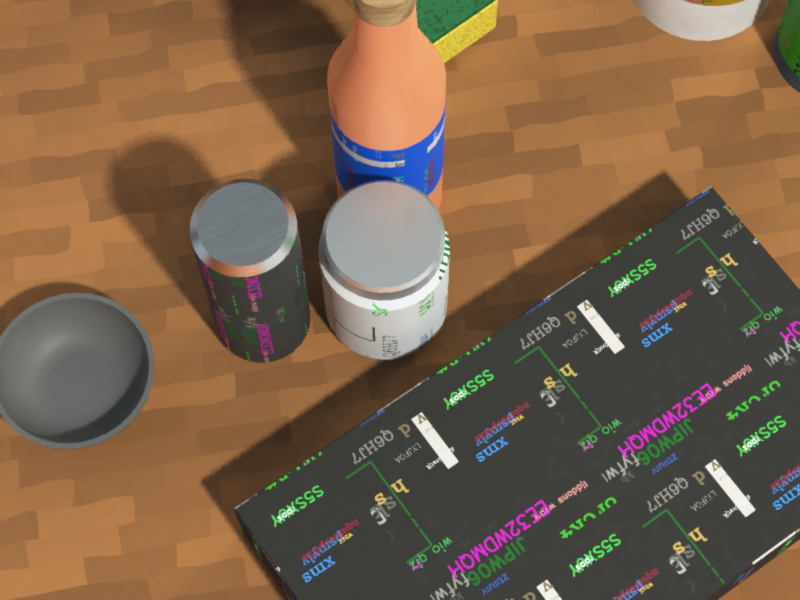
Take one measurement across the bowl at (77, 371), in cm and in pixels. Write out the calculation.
Physical span ~ 8.8 cm
Opposite edges: (77, 293), (77, 448)
Apparent span = 448 - 293 = 155 px
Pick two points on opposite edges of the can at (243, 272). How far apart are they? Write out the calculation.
Physical span ~ 5.1 cm
Opposite edges: (203, 280), (302, 261)
Apparent span = sqrt((302 - 203)**2 + (280 - 261)**2) = 101 px
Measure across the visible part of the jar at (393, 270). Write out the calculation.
Physical span ~ 6.6 cm
Opposite edges: (321, 270), (448, 270)
Apparent span = 448 - 321 = 127 px
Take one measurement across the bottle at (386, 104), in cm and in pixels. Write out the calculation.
Physical span ~ 5.8 cm
Opposite edges: (329, 104), (444, 104)
Apparent span = 444 - 329 = 115 px
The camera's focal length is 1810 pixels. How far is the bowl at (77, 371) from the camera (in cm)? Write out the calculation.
Depth = focal length * physical span / apparent span = 1810 * 8.8 / 155 = 102.8 cm
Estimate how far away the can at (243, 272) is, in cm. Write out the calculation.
Depth = focal length * physical span / apparent span = 1810 * 5.1 / 101 = 91.4 cm
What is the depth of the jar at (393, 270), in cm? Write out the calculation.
Depth = focal length * physical span / apparent span = 1810 * 6.6 / 127 = 94.1 cm
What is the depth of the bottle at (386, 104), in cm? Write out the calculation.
Depth = focal length * physical span / apparent span = 1810 * 5.8 / 115 = 91.3 cm
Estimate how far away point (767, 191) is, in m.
1.04
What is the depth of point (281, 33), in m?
1.08
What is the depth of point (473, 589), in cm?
90.6
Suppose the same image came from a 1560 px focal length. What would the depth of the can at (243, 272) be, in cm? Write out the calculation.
Depth = focal length * physical span / apparent span = 1560 * 5.1 / 101 = 78.8 cm
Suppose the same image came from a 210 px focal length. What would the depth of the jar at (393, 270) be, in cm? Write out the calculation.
Depth = focal length * physical span / apparent span = 210 * 6.6 / 127 = 10.9 cm
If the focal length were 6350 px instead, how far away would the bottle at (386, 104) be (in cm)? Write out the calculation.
Depth = focal length * physical span / apparent span = 6350 * 5.8 / 115 = 320.3 cm
